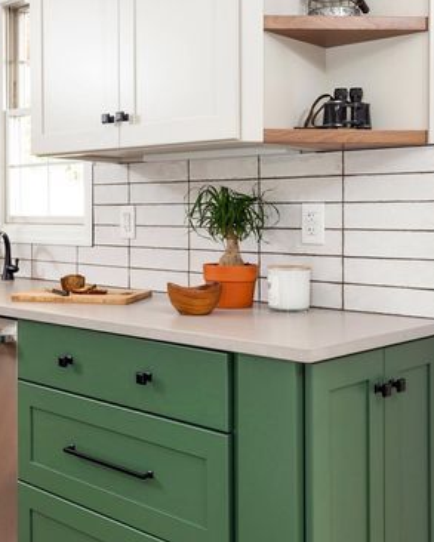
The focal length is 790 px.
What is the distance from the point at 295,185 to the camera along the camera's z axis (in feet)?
7.66

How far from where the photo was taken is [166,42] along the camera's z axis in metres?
2.13

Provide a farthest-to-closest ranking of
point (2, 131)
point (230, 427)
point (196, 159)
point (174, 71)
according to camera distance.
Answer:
point (2, 131)
point (196, 159)
point (174, 71)
point (230, 427)

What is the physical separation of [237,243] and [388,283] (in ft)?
1.50

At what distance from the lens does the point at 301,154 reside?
231cm

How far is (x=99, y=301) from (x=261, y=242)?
527mm

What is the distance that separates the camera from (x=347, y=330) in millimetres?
1837

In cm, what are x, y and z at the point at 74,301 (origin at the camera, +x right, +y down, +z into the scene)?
(-43, 9, 237)

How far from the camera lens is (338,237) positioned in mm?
2249

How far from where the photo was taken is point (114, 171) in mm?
2910

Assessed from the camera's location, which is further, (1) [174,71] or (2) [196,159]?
(2) [196,159]

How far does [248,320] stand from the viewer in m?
2.00

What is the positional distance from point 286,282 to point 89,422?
25.3 inches

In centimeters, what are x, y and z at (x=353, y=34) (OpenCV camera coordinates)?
(36, -63, 208)

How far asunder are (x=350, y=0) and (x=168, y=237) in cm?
103

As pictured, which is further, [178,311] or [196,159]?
[196,159]

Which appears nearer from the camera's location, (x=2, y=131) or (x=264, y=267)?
(x=264, y=267)

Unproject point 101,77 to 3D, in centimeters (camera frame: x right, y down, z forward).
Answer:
(-35, -58, 233)

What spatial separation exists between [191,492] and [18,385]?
27.5 inches

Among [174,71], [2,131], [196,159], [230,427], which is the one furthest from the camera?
[2,131]

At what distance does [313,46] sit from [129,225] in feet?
3.31

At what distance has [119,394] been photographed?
1.96 meters

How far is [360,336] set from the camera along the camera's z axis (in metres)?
1.74
